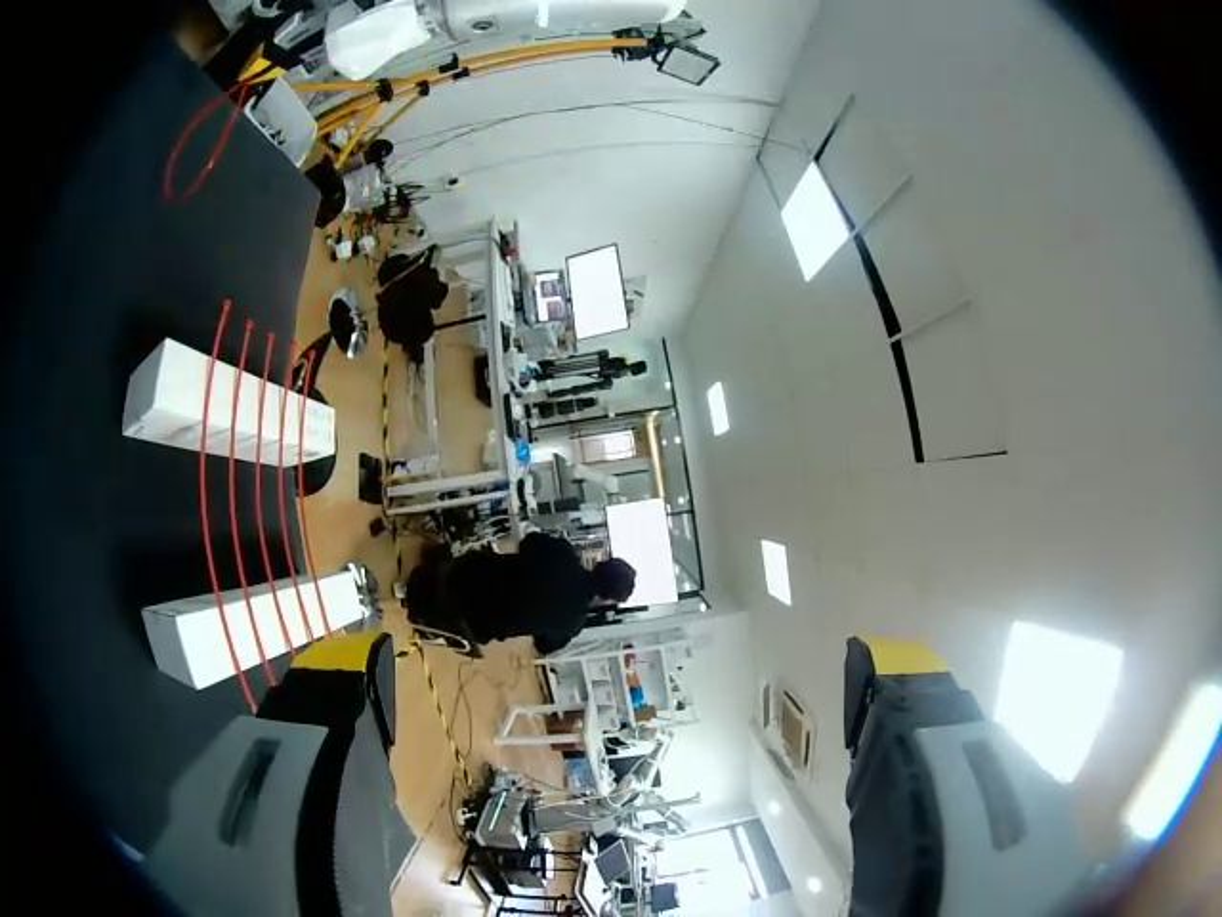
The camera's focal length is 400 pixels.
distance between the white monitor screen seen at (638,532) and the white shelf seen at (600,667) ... 2.841 m
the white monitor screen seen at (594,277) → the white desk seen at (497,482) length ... 1.438 m
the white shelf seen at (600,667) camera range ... 4.285 m
